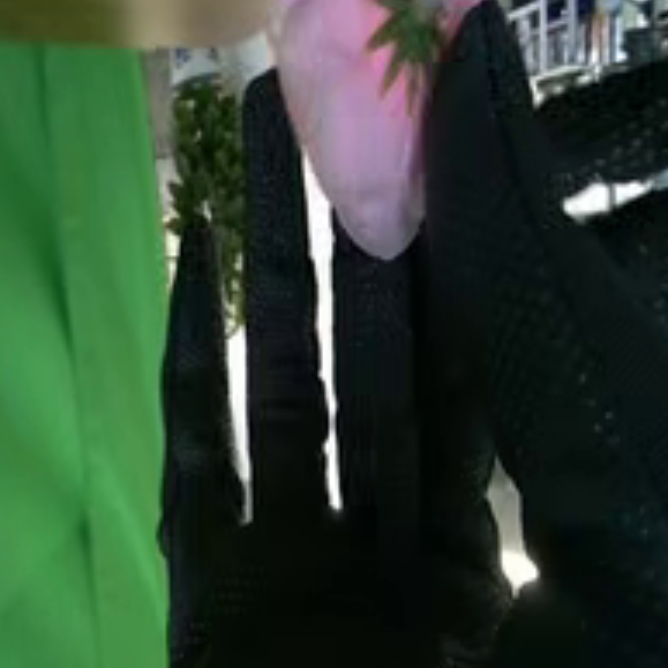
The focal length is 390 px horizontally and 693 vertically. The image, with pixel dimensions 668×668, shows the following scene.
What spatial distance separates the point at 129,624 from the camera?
129.4cm

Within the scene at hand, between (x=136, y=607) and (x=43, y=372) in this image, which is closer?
(x=43, y=372)

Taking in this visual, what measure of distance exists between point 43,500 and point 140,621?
1.329 ft

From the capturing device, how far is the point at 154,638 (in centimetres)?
135.9

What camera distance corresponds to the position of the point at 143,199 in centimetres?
122.7

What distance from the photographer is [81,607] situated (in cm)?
118.5

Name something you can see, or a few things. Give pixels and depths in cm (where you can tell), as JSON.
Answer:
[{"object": "green curtain", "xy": [46, 385], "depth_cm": 106.3}, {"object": "pink flower", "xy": [347, 81]}]

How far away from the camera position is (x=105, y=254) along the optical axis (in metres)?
1.146

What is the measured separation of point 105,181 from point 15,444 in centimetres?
47.2

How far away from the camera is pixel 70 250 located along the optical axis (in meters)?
1.074

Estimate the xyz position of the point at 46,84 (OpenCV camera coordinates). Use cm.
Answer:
(-76.3, -37.2, 101.2)

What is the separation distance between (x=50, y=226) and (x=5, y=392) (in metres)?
0.269

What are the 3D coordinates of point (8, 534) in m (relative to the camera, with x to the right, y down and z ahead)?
(-0.887, 0.307, 1.034)

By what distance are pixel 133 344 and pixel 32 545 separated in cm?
41.2

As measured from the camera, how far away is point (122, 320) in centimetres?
119.6

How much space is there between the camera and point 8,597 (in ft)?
3.437

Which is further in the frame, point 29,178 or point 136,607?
point 136,607
